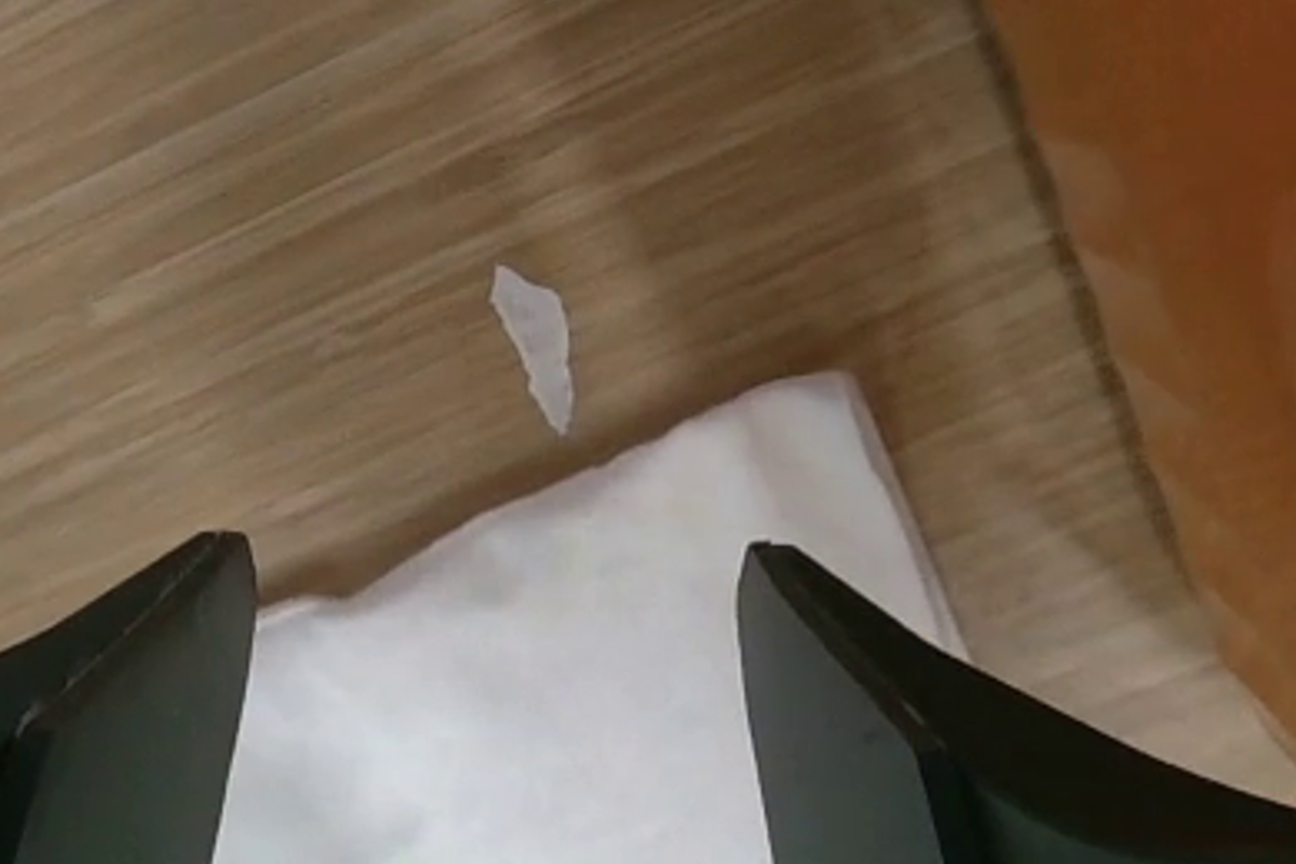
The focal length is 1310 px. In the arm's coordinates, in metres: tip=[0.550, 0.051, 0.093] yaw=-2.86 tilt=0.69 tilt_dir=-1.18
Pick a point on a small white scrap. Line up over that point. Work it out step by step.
Small white scrap: at (533, 340)
Where the gripper would land: (529, 445)
Offset right in the picture ≈ 0.001 m
Offset up in the picture ≈ 0.017 m
Picture right, in the arm's axes = (cos(yaw), sin(yaw)) = (cos(-2.86), sin(-2.86)) = (-0.961, -0.278)
Picture up, in the arm's axes = (-sin(yaw), cos(yaw)) = (0.278, -0.961)
Move = offset right × picture right + offset up × picture up = 0.001 × (-0.961, -0.278) + 0.017 × (0.278, -0.961) = (0.004, -0.017) m
New position = tip + move = (0.550, 0.051) + (0.004, -0.017) = (0.554, 0.034) m
Distance to move = √(0.004² + (-0.017)²) = 0.017 m
Lined up already (within 0.02 m)? 0.017 < 0.02, so yes
